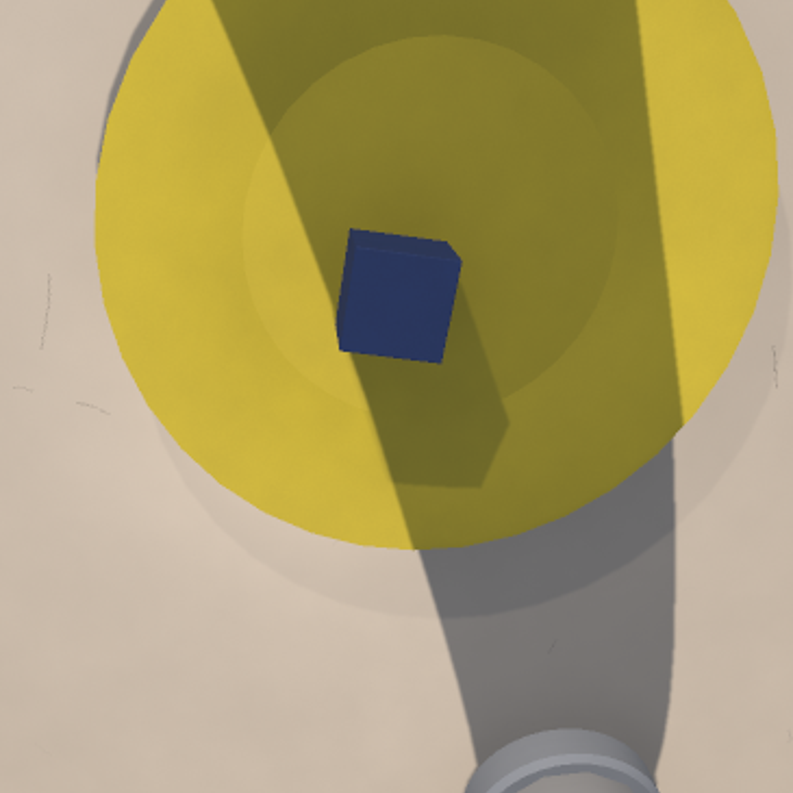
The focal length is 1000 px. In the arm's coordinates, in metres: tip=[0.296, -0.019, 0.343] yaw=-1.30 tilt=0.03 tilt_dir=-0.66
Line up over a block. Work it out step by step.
Block: at (396, 296)
Where the gripper would land: (299, 218)
Gap right in the picture ≈ 0.031 m
Gap up in the picture ≈ -0.020 m
Picture right, in the arm's axes = (cos(yaw), sin(yaw)) = (cos(-1.30), sin(-1.30)) = (0.267, -0.964)
Picture up, in the arm's axes = (-sin(yaw), cos(yaw)) = (0.964, 0.267)
Move = gap right × picture right + gap up × picture up = 0.031 × (0.267, -0.964) + (-0.020) × (0.964, 0.267) = (-0.011, -0.035) m
Target = tip + move = (0.296, -0.019) + (-0.011, -0.035) = (0.285, -0.054) m
Distance to move = √((-0.011)² + (-0.035)²) = 0.037 m
Already lined up (within 0.02 m)? 0.037 ≥ 0.02, so no
